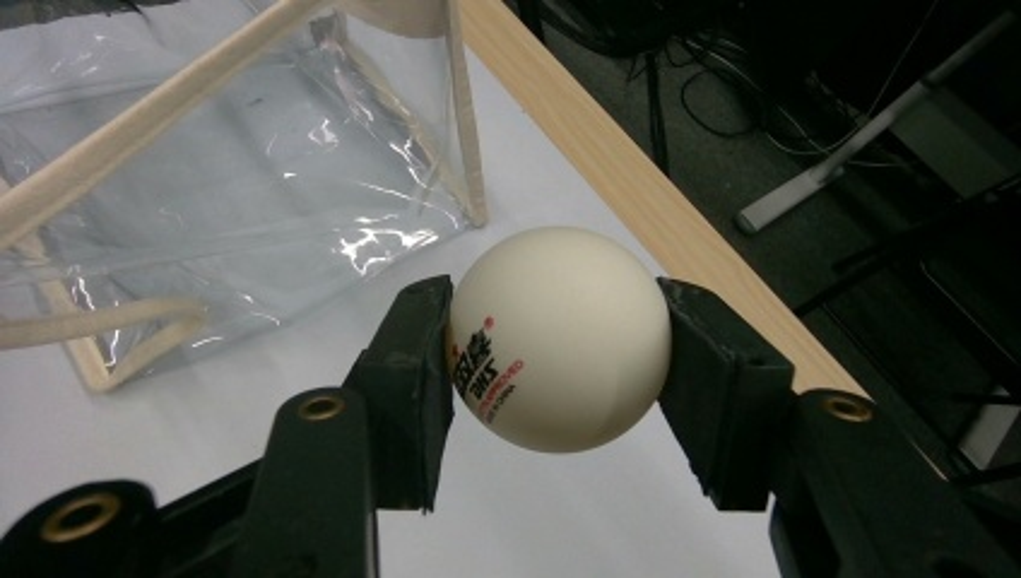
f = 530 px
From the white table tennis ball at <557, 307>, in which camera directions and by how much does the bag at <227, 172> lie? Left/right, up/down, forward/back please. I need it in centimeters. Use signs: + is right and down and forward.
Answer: (-19.4, -8.0, +26.4)
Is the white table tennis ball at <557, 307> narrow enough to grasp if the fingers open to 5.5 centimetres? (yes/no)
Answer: yes
